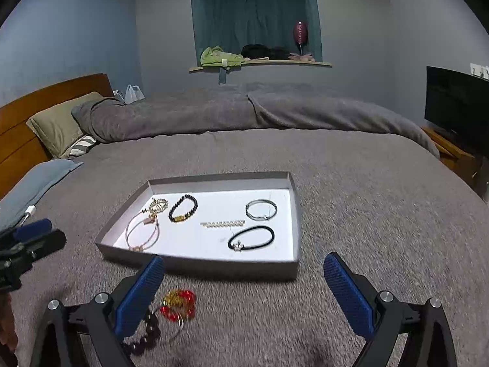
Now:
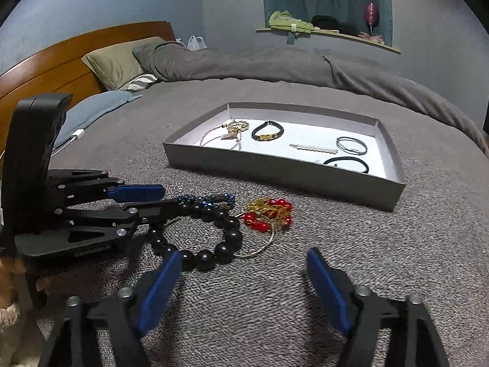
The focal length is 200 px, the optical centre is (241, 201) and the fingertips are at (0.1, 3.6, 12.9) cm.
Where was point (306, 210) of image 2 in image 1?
[208, 297]
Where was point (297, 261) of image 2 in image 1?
[198, 345]
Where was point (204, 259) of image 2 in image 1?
[134, 348]
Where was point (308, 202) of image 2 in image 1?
[211, 288]
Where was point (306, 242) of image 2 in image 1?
[206, 328]
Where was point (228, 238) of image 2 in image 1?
[149, 331]
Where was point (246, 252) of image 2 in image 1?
[163, 339]
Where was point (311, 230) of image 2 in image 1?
[211, 316]
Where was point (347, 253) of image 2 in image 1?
[240, 334]
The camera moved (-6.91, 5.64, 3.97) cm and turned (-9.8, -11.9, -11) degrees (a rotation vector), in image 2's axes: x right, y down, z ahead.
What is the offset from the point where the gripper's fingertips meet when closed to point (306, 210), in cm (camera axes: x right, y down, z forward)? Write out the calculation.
Same point in image 1: (208, 297)
Lens distortion: too large to triangulate
Estimated depth ≈ 17.7 cm
Right of the camera ≈ 6.0 cm
Down from the camera ≈ 0.8 cm
Offset = (right, down, depth) - fingertips = (6.0, 0.8, 17.7) - (0.1, 3.6, 12.9) = (5.9, -2.8, 4.8) cm
Would closing now pinch that exact spot? no
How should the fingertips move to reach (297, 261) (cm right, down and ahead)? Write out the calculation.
Same point in image 1: (198, 345)
Lens distortion: too large to triangulate
Estimated depth ≈ 13.6 cm
Right of the camera ≈ 4.1 cm
Down from the camera ≈ 4.4 cm
Offset = (right, down, depth) - fingertips = (4.1, 4.4, 13.6) - (0.1, 3.6, 12.9) = (4.0, 0.8, 0.7) cm
Would closing now pinch that exact spot? maybe
